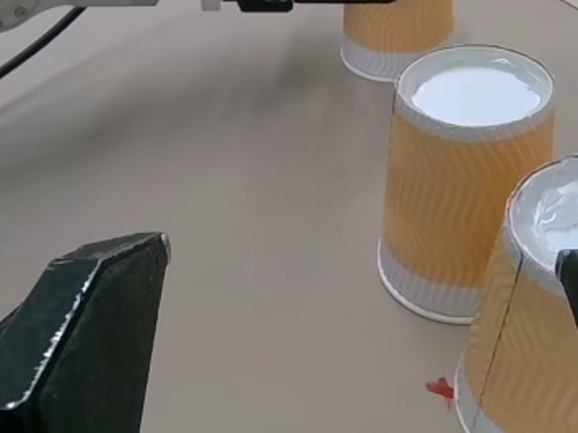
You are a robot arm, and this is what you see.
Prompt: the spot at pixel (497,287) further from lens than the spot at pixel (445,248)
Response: No

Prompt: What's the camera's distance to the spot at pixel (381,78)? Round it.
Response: 39 cm

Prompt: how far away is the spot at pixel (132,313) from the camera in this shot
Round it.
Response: 9 cm

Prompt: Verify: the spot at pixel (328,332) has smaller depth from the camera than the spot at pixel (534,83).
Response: No

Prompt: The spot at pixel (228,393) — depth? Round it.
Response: 24 cm

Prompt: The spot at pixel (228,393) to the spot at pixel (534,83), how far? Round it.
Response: 16 cm

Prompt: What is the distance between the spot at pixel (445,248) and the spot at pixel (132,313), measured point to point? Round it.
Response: 17 cm

